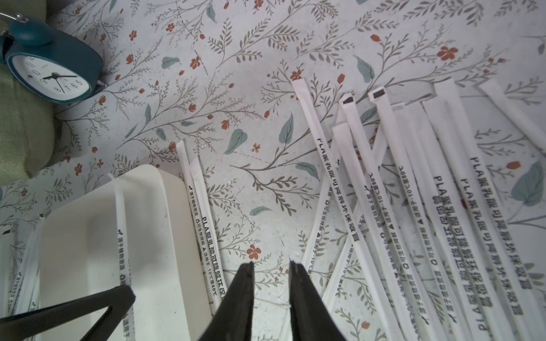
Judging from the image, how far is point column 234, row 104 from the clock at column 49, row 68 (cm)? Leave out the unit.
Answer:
26.4
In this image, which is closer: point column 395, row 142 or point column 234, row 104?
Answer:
point column 395, row 142
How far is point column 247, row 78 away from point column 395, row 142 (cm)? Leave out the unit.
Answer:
17.3
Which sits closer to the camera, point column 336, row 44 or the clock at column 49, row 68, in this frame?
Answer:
point column 336, row 44
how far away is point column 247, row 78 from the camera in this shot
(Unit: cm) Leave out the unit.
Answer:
23.3
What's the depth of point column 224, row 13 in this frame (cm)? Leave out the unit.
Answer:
26.0
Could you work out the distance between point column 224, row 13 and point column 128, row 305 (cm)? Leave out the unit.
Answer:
32.2
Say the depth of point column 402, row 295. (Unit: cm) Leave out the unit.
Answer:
15.2
